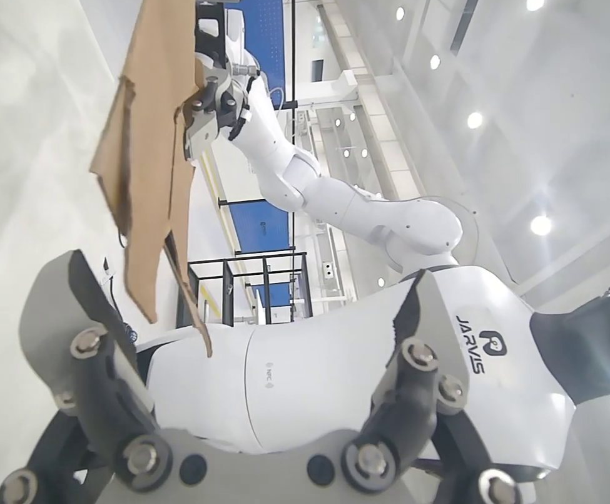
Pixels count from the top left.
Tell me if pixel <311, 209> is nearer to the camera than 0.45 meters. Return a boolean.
false
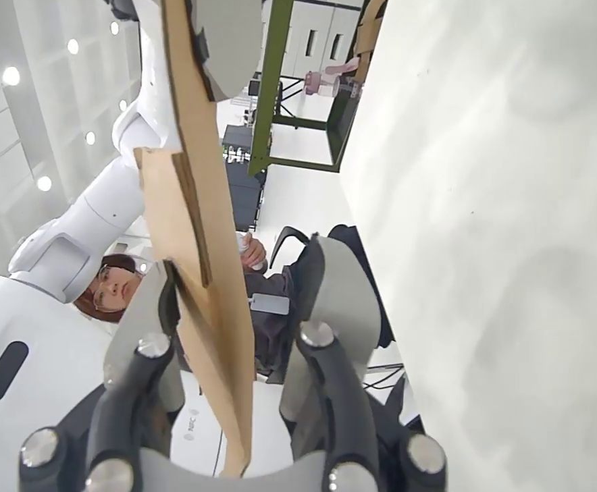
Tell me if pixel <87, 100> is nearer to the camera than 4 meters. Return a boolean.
false
